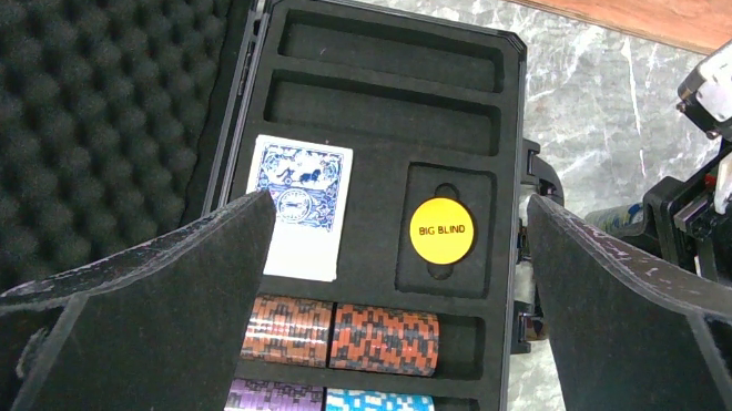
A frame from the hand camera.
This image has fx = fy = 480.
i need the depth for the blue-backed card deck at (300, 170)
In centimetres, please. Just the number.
32

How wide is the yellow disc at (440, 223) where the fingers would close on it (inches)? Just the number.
2

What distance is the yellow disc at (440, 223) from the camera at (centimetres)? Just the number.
35

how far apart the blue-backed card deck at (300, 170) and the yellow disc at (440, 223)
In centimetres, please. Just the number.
11

